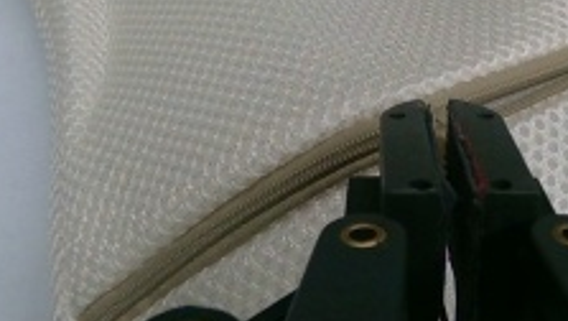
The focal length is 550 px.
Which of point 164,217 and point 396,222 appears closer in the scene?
point 396,222

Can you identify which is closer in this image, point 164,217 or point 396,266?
point 396,266

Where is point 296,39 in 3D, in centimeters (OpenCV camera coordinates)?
(0.4, -3.7, 17.0)

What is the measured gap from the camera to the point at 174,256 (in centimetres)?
14.1

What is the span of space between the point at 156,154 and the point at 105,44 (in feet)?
0.201

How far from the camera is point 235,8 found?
18.6 cm

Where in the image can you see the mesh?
(227,3)

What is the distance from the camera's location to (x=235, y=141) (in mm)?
148

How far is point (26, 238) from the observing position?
0.200 metres

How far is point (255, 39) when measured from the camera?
17.5 centimetres

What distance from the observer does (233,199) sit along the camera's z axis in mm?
140

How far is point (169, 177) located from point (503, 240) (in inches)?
3.93

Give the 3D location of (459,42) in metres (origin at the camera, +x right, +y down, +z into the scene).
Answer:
(0.052, -0.035, 0.156)

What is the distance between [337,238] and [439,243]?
16mm

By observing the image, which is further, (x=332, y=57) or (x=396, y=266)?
(x=332, y=57)

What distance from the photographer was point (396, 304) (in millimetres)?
62

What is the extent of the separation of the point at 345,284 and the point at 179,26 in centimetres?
14.5

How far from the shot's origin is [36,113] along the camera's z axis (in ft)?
0.730
